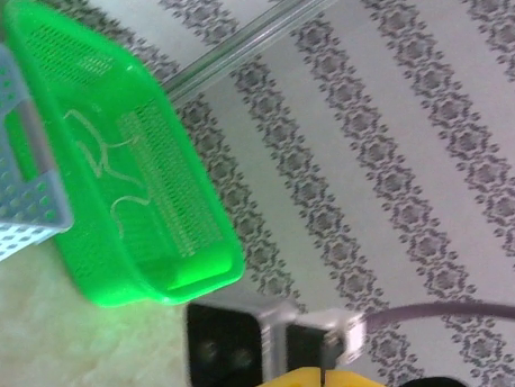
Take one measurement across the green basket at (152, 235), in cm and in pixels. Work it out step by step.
True size ≈ 36.8 cm
Edges: (31, 1), (176, 302)
Apparent size = sqrt((176 - 31)^2 + (302 - 1)^2) = 334 px
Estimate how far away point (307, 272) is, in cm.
77.3
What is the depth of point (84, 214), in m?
0.432
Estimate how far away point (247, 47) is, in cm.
79.6
